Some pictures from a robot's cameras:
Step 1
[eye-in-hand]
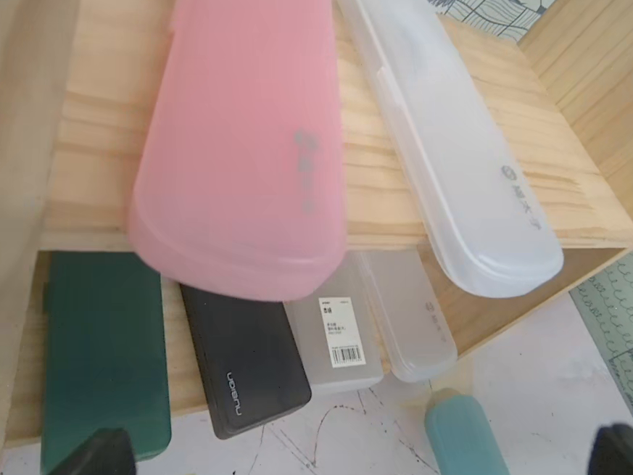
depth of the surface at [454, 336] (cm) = 50.8
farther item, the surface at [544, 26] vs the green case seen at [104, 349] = surface at [544, 26]
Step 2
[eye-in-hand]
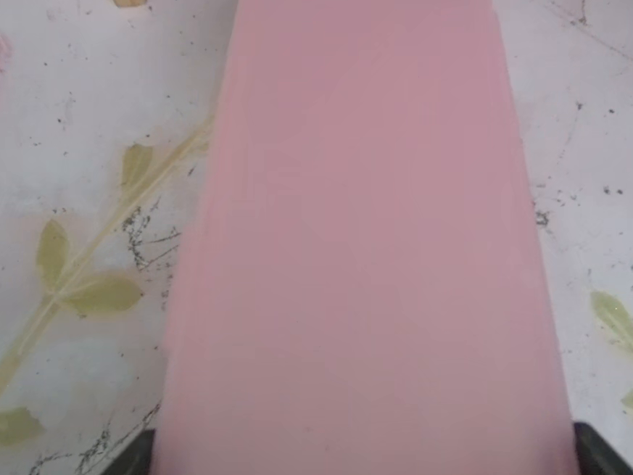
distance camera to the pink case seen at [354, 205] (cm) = 10.6
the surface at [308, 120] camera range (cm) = 11.5
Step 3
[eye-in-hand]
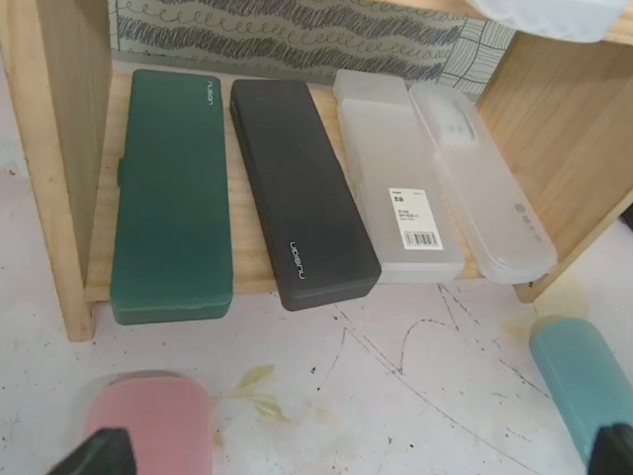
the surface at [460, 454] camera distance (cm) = 37.9
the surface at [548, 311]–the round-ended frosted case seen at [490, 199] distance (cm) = 13.9
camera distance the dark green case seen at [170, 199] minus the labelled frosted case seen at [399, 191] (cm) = -5.4
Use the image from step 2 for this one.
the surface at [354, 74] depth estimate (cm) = 12.0
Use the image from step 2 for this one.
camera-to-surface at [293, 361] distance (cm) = 9.5
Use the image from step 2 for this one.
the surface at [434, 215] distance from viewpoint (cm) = 10.5
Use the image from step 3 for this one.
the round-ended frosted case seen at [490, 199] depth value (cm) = 41.7
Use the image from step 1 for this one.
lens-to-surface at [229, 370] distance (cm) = 36.0
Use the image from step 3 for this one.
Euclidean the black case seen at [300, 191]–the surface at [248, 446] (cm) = 16.6
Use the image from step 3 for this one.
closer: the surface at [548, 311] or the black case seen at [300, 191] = black case seen at [300, 191]
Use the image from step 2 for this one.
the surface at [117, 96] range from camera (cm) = 22.8
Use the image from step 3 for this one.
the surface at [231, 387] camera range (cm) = 37.1
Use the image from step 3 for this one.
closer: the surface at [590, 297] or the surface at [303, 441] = surface at [303, 441]
